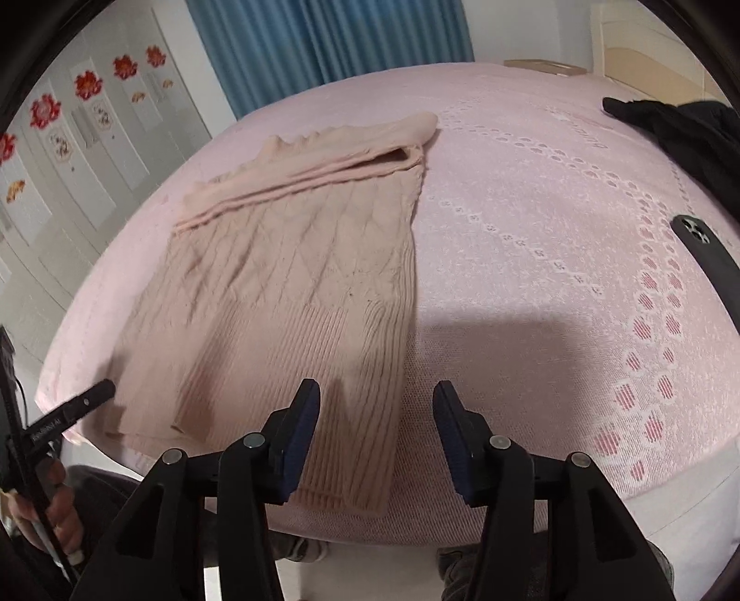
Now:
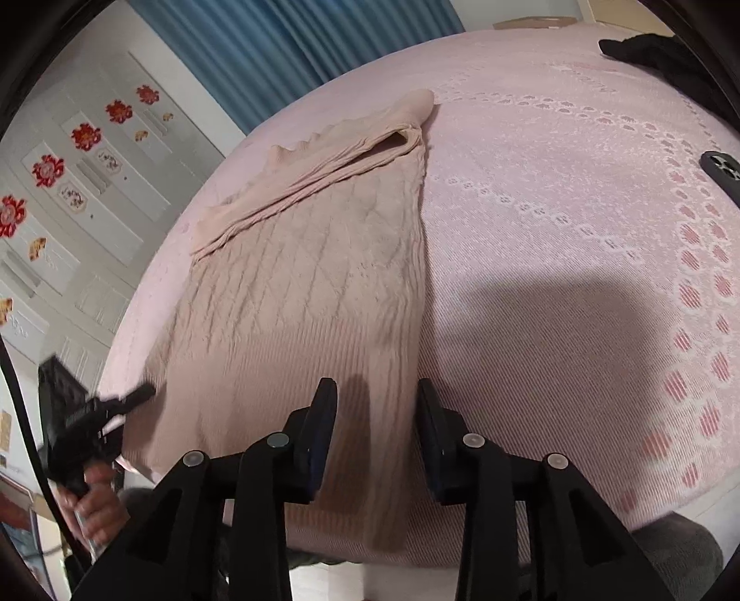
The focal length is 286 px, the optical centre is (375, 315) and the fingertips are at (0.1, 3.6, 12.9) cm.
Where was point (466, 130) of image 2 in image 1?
[463, 159]
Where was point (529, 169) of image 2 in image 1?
[516, 206]
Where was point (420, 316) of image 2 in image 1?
[407, 320]
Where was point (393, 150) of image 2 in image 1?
[393, 163]
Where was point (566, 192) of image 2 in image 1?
[546, 231]
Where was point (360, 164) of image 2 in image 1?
[360, 171]
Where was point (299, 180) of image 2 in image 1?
[297, 173]
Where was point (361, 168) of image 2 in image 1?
[361, 175]
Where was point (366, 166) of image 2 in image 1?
[366, 173]
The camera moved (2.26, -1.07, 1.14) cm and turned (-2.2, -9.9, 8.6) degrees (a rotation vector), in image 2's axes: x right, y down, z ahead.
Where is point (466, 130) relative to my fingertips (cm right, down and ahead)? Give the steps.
Match in image 1: (463, 159)
Lens distortion: too large to triangulate
Depth ≈ 23.8 cm
Right of the camera ≈ 9.4 cm
Down from the camera ≈ -19.0 cm
From the fingertips = (right, down, depth) - fingertips = (9.4, -19.0, 23.8) - (0.1, 3.6, 12.9) = (9.3, -22.6, 10.9) cm
Would closing now pinch that exact spot? no
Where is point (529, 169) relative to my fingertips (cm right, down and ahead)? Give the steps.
Match in image 1: (516, 206)
Lens distortion: too large to triangulate
Depth ≈ 16.9 cm
Right of the camera ≈ 11.4 cm
Down from the camera ≈ -10.8 cm
From the fingertips = (right, down, depth) - fingertips = (11.4, -10.8, 16.9) - (0.1, 3.6, 12.9) = (11.3, -14.4, 4.0) cm
Would closing now pinch that exact spot? no
